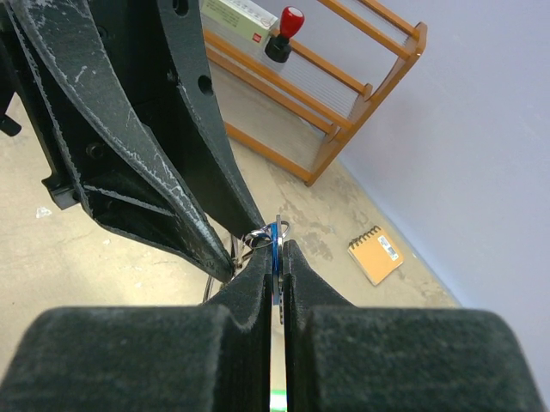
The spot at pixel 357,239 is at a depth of 0.625 m.
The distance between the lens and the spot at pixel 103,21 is 0.125 m.
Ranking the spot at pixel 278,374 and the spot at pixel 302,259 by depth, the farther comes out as the spot at pixel 302,259.
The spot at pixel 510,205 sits 0.561 m from the camera.
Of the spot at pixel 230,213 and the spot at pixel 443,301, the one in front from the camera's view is the spot at pixel 230,213.
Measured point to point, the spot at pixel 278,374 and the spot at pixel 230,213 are 0.084 m apart.
